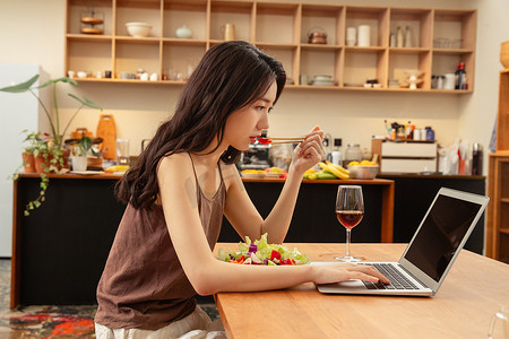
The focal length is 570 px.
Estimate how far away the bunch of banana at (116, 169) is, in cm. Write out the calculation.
Edges: (104, 169), (129, 168)
Actual size ≈ 17.3 cm
Size in pixels = √((129 − 104)² + (169 − 168)²) = 25 px
Depth = focal length × actual size ÷ size in pixels = 570 × 17.3 ÷ 25 = 394.4 cm
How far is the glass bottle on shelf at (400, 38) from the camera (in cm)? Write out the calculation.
Edges: (400, 26), (400, 47)
Actual size ≈ 22.7 cm
Size in pixels = 47 − 26 = 21 px
Depth = focal length × actual size ÷ size in pixels = 570 × 22.7 ÷ 21 = 616.1 cm
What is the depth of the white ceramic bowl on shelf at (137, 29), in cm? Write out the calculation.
Edges: (126, 28), (152, 28)
Actual size ≈ 26.1 cm
Size in pixels = 152 − 126 = 26 px
Depth = focal length × actual size ÷ size in pixels = 570 × 26.1 ÷ 26 = 572.2 cm
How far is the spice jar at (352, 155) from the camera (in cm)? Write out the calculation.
Edges: (346, 145), (346, 167)
Actual size ≈ 22.8 cm
Size in pixels = 167 − 145 = 22 px
Depth = focal length × actual size ÷ size in pixels = 570 × 22.8 ÷ 22 = 590.7 cm
